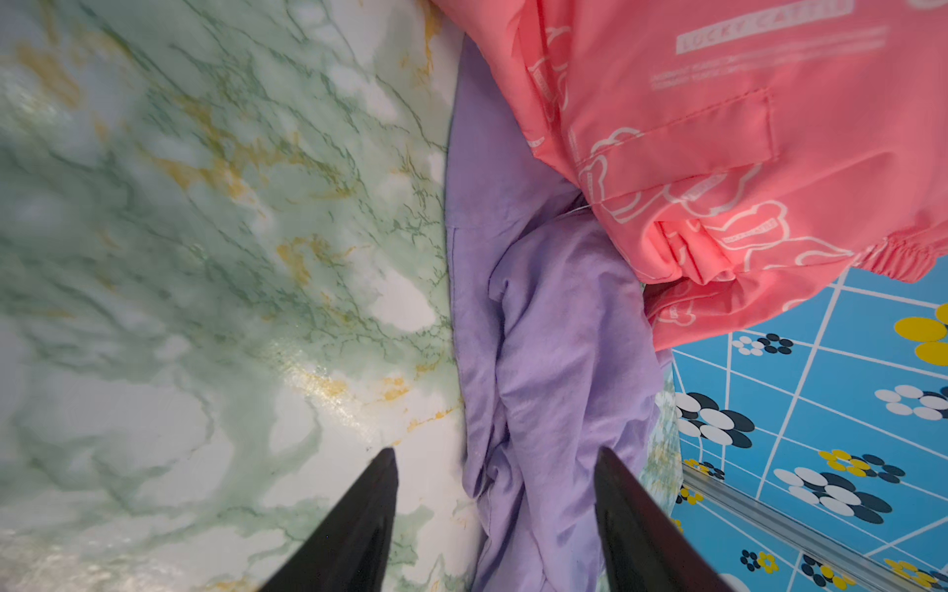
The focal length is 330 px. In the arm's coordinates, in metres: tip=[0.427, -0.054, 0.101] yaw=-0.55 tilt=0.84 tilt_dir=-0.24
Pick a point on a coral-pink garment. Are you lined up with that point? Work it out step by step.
Coral-pink garment: pixel (745, 130)
Going straight down, the gripper lands at: (349, 361)
Offset right in the image: about 0.078 m
Offset up in the image: about 0.089 m
Image right, in the arm's axes = (cos(yaw), sin(yaw)) = (cos(-0.55), sin(-0.55)) = (0.853, -0.523)
Image up, in the arm's axes = (-sin(yaw), cos(yaw)) = (0.523, 0.853)
Move = offset right * image right + offset up * image up = 0.078 * (0.853, -0.523) + 0.089 * (0.523, 0.853) = (0.113, 0.035) m
Target = tip + move = (0.427, -0.054) + (0.113, 0.035) = (0.540, -0.019) m
Length of the move = sqrt(0.113^2 + 0.035^2) = 0.118 m
Lined up (within 0.02 m)? 0.118 >= 0.02, so no
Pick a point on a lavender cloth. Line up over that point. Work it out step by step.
Lavender cloth: pixel (558, 364)
Going straight down, the gripper lands at: (349, 361)
Offset right in the image: about 0.109 m
Offset up in the image: about -0.027 m
Image right, in the arm's axes = (cos(yaw), sin(yaw)) = (cos(-0.55), sin(-0.55)) = (0.853, -0.523)
Image up, in the arm's axes = (-sin(yaw), cos(yaw)) = (0.523, 0.853)
Move = offset right * image right + offset up * image up = 0.109 * (0.853, -0.523) + (-0.027) * (0.523, 0.853) = (0.079, -0.080) m
Target = tip + move = (0.427, -0.054) + (0.079, -0.080) = (0.506, -0.134) m
Length of the move = sqrt(0.079^2 + (-0.080)^2) = 0.112 m
Lined up already (within 0.02 m)? 0.112 >= 0.02, so no
